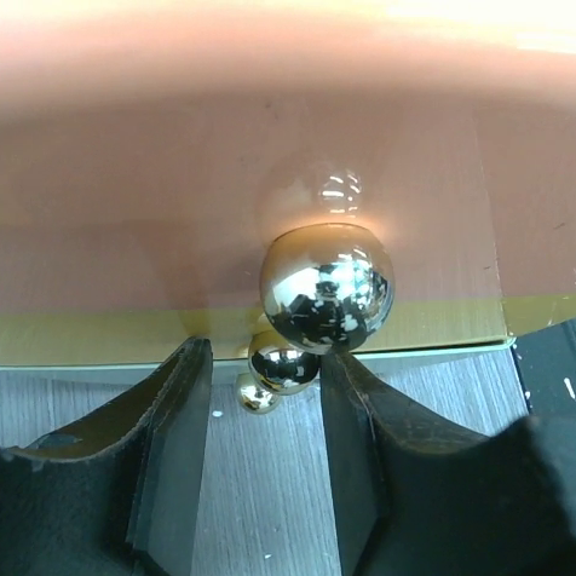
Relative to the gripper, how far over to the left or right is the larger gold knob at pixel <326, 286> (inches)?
right: 0.4 inches
